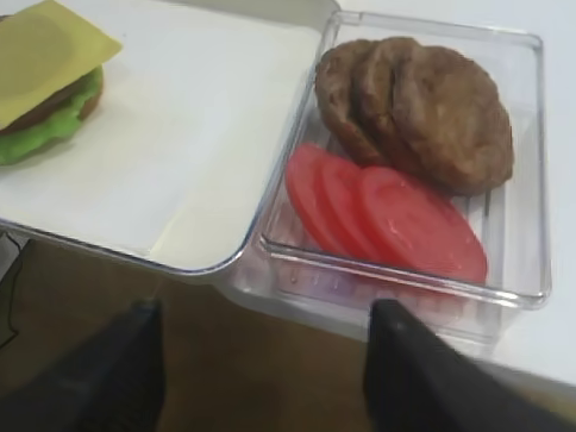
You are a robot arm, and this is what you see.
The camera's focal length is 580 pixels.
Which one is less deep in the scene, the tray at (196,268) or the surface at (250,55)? The tray at (196,268).
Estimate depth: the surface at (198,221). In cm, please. Approximately 33.7 cm.
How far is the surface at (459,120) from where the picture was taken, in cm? Approximately 33.5 cm.
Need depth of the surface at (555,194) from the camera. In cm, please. Approximately 35.7 cm.
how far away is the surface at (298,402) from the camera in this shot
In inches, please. Approximately 42.3 in.
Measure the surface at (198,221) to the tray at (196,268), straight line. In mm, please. Approximately 32 mm.
